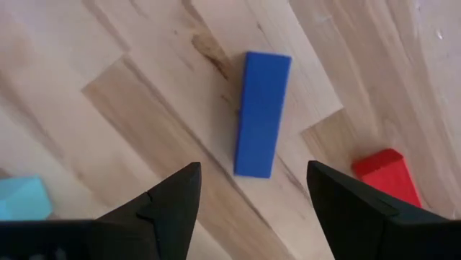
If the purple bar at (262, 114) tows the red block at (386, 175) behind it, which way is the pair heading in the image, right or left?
Left.

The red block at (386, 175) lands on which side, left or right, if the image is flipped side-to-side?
Left.

